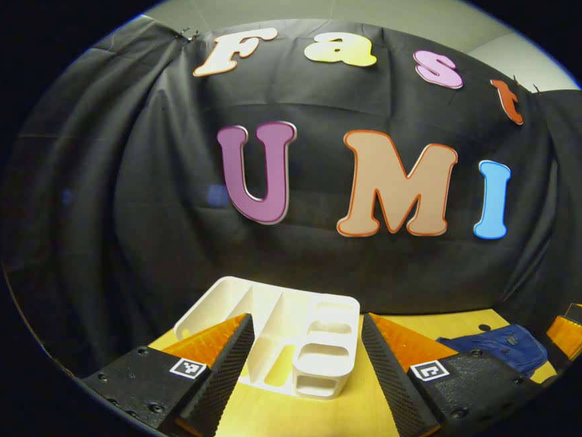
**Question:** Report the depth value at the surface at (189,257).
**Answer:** 28.4 inches

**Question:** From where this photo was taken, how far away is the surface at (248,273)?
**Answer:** 29.2 inches

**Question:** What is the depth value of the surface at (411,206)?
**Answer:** 21.9 inches

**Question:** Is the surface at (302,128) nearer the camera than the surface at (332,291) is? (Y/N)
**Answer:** Y

